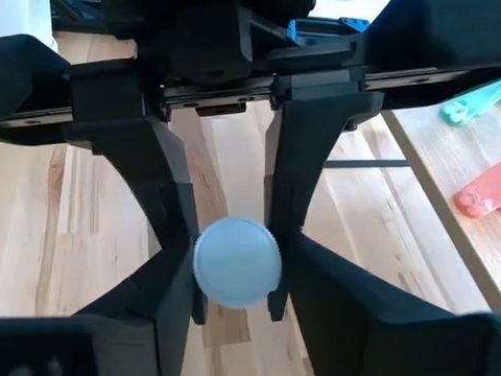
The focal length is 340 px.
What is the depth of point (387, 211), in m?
0.413
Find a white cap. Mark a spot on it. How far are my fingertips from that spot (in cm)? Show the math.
Where the fingertips would meet: pixel (244, 246), depth ≈ 10.9 cm
White cap: pixel (236, 257), depth ≈ 9.7 cm
Ahead = object depth − fingertip depth = 9.7 − 10.9 = -1.2 cm
Right of the fingertips ≈ -0.3 cm
Down from the fingertips ≈ 0.1 cm
Distance = √(ahead² + right² + down²) = √((-1.2)² + (-0.3)² + 0.1²) = 1.2 cm
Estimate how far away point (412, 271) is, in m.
0.371
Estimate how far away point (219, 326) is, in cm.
30.3
